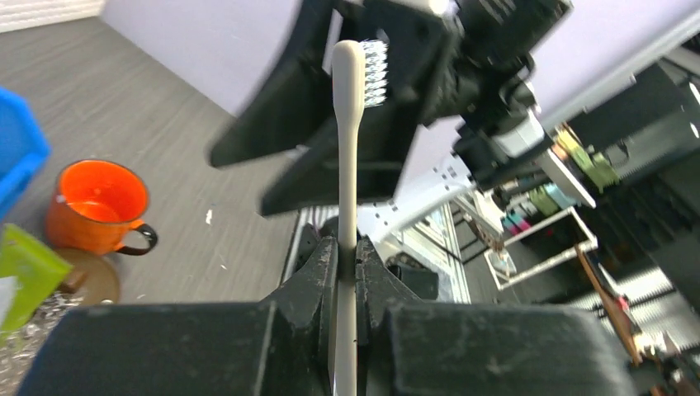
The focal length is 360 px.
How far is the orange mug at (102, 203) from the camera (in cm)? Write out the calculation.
Real size ≈ 11.0 cm
Opposite edges: (101, 254), (103, 160)
Size in pixels = √((103 − 101)² + (254 − 160)²) = 94 px
Depth = focal length × real size ÷ size in pixels = 360 × 11.0 ÷ 94 = 42.1 cm
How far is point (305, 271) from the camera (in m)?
0.102
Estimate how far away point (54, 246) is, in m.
0.404
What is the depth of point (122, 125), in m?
0.564
